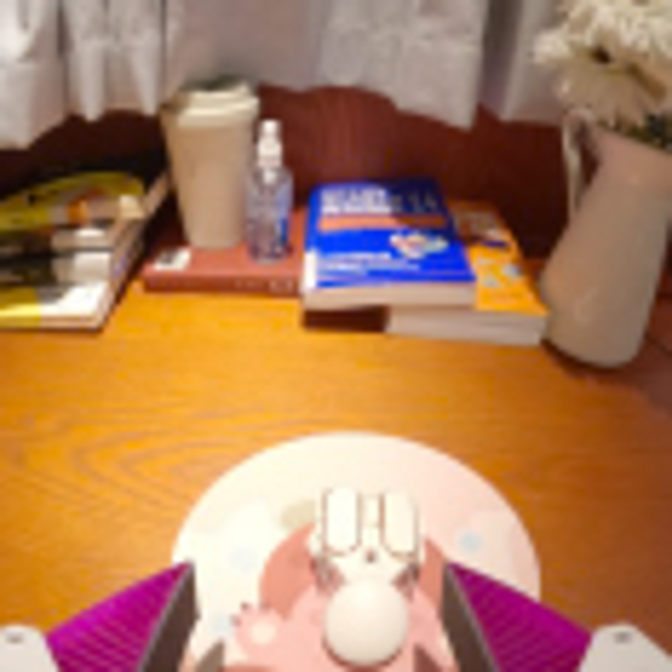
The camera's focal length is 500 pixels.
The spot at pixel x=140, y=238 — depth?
It's 50.1 cm away.

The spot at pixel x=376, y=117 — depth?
It's 52.6 cm away.

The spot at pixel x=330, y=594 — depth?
It's 26.3 cm away.

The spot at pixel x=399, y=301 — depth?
It's 42.1 cm away.

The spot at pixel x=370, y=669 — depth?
It's 22.7 cm away.

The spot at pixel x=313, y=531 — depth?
It's 29.1 cm away.

